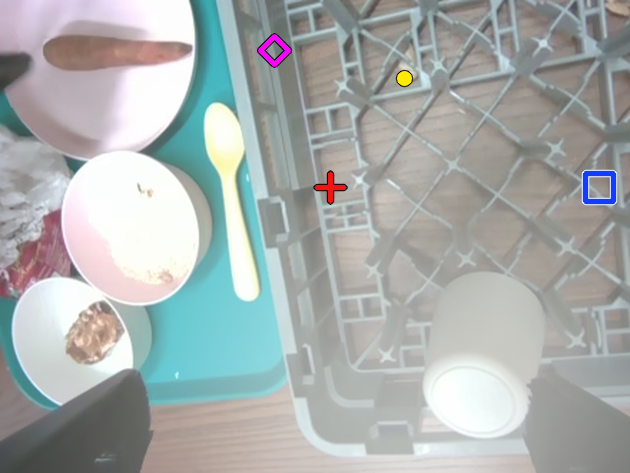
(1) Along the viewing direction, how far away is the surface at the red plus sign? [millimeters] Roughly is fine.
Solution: Roughly 352 mm.
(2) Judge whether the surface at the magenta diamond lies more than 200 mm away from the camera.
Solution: Yes.
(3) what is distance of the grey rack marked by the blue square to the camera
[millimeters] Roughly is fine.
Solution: Roughly 302 mm.
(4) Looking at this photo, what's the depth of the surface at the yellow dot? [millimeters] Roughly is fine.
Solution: Roughly 324 mm.
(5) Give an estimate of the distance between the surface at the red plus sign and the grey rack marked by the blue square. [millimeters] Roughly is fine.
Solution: Roughly 187 mm.
